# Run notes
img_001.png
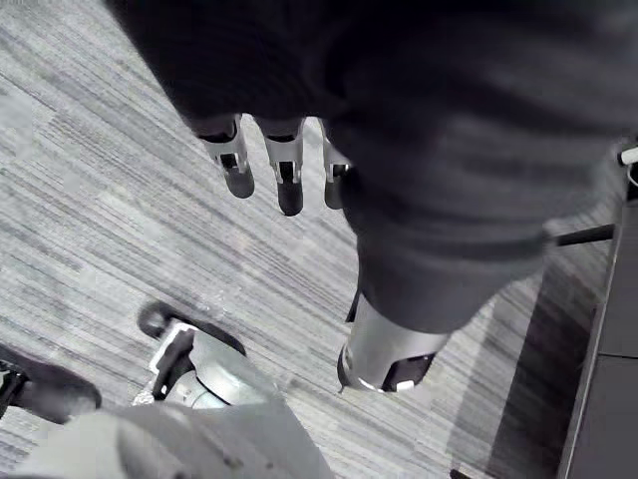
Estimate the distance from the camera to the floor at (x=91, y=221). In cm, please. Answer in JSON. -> {"estimate_cm": 52.1}
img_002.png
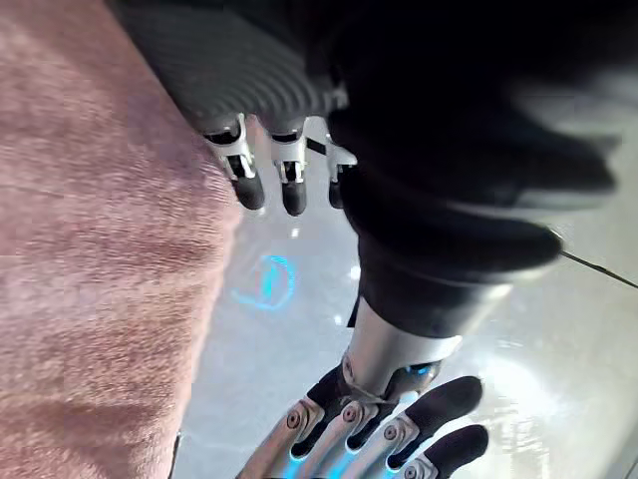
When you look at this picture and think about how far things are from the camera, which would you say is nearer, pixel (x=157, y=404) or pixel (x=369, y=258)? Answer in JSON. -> {"estimate": "pixel (x=369, y=258)"}
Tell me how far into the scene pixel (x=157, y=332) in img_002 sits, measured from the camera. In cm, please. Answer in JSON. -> {"estimate_cm": 12.5}
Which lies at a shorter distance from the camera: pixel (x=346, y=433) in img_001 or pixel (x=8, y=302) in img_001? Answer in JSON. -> {"estimate": "pixel (x=8, y=302) in img_001"}
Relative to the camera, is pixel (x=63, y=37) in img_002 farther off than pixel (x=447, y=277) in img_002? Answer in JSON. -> {"estimate": true}
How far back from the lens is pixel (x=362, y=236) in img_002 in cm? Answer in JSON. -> {"estimate_cm": 7.1}
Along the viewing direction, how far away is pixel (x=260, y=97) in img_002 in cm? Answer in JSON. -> {"estimate_cm": 9.1}
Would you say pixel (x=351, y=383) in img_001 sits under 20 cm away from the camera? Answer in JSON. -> {"estimate": true}
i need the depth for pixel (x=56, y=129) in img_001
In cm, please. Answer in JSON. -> {"estimate_cm": 51.2}
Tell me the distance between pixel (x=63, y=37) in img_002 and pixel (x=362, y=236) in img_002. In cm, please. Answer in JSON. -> {"estimate_cm": 11.1}
